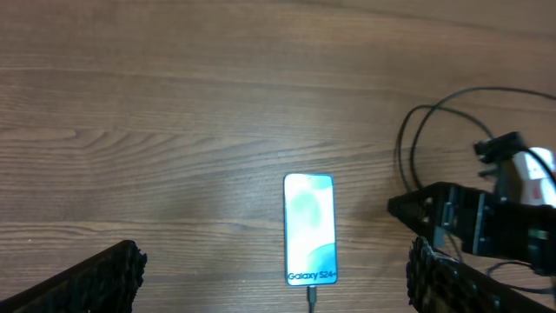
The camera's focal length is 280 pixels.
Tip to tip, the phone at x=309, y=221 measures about 157 mm.
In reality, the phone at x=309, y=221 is 75 mm wide.
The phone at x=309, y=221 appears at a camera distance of 415 mm.
